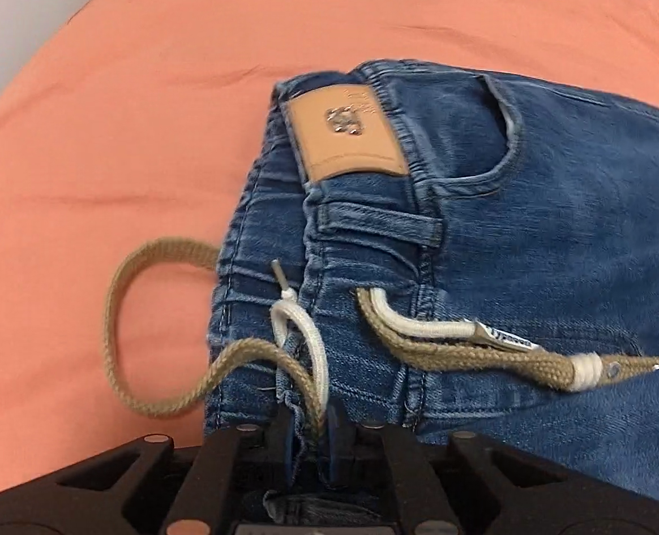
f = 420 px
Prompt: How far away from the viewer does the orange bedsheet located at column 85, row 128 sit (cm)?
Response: Roughly 19.5 cm from the viewpoint.

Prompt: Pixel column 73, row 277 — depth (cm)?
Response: Pixel column 73, row 277 sits about 14.1 cm away.

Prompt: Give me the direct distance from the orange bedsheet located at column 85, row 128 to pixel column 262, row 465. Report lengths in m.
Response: It's about 0.199 m.

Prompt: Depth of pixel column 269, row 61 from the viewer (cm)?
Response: 22.0 cm from the camera.

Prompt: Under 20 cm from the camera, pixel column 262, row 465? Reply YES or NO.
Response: YES

